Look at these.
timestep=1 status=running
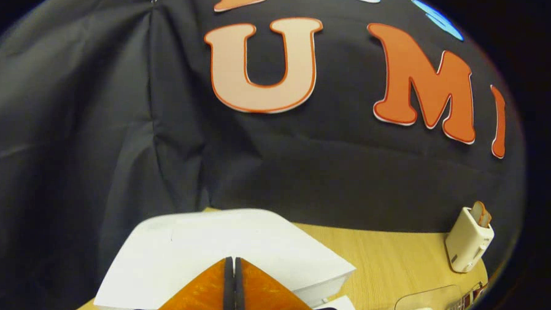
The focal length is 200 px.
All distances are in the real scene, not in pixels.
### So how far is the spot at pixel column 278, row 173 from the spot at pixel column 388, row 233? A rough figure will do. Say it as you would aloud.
eighteen inches

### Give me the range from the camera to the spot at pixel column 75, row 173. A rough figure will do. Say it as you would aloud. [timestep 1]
thirteen inches

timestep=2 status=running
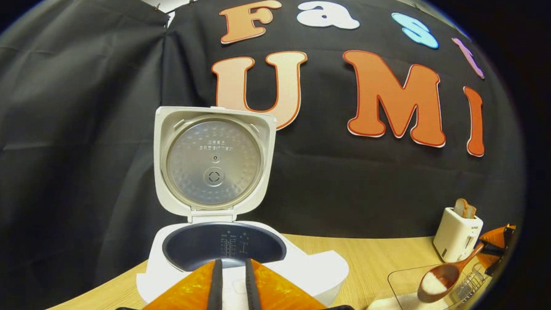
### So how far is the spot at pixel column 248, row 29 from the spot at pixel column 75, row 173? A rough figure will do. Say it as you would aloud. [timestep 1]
twenty-seven inches

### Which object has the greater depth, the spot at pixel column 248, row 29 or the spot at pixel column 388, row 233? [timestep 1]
the spot at pixel column 388, row 233

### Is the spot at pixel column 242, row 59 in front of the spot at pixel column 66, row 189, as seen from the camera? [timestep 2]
no

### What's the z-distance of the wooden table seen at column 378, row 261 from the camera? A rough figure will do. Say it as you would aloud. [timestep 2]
eighteen inches

